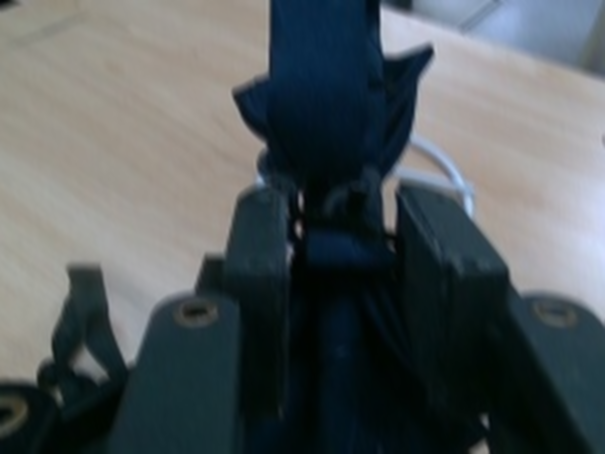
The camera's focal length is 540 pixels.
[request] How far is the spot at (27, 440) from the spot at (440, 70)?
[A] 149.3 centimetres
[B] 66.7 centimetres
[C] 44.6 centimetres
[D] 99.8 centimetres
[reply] [C]
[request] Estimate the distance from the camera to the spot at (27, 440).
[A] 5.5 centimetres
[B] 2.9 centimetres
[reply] [A]
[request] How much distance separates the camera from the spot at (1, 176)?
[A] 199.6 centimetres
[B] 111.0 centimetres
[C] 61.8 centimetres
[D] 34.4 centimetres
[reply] [D]
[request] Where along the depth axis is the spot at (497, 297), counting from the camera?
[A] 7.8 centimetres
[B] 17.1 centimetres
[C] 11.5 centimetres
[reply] [A]
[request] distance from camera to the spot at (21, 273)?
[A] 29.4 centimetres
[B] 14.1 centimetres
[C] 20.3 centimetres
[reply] [A]
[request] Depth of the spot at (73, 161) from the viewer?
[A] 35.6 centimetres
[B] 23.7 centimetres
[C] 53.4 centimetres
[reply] [A]
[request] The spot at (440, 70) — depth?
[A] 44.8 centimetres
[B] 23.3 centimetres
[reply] [A]
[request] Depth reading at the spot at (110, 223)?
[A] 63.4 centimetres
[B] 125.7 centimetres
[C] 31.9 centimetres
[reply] [C]
